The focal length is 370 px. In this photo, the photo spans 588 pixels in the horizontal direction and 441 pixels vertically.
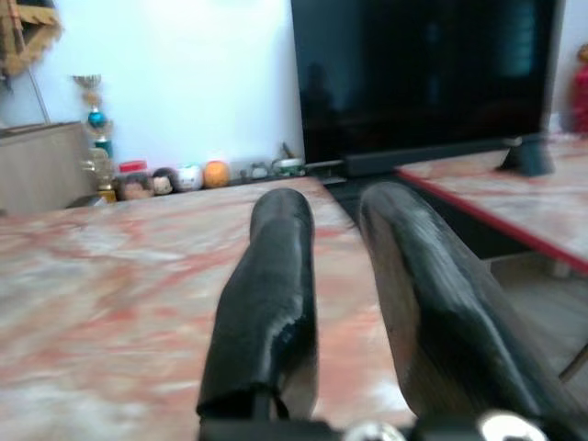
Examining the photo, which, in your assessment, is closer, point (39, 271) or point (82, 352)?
point (82, 352)

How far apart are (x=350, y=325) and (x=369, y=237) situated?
11.27 inches

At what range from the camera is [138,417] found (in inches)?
11.17

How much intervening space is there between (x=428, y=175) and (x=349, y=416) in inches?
27.00

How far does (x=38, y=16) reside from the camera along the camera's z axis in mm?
1314

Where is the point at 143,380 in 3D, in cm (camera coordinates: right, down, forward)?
(-12.9, 14.0, 32.0)

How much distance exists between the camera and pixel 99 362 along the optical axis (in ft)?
1.148

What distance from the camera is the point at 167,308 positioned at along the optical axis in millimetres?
427

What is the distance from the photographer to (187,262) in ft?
1.769

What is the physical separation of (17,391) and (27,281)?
0.263 metres

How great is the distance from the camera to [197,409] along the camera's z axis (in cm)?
6.5

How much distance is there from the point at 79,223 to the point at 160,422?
649 mm

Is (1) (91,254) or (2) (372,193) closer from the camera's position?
(2) (372,193)

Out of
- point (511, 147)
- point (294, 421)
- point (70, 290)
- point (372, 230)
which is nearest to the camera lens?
point (294, 421)

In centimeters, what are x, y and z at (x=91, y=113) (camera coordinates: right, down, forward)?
(-79.4, -41.4, 145.6)

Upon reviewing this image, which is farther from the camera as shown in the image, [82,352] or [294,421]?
[82,352]

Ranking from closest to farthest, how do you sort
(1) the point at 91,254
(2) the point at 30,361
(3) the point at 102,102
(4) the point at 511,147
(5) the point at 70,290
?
1. (2) the point at 30,361
2. (5) the point at 70,290
3. (1) the point at 91,254
4. (4) the point at 511,147
5. (3) the point at 102,102

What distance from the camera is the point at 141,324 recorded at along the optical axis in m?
0.402

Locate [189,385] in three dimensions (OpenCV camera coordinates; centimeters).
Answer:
(-8.6, 13.9, 31.0)

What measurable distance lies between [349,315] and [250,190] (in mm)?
569

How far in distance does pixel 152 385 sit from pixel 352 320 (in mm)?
190

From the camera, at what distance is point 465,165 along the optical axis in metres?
0.887

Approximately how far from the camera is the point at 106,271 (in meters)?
0.538
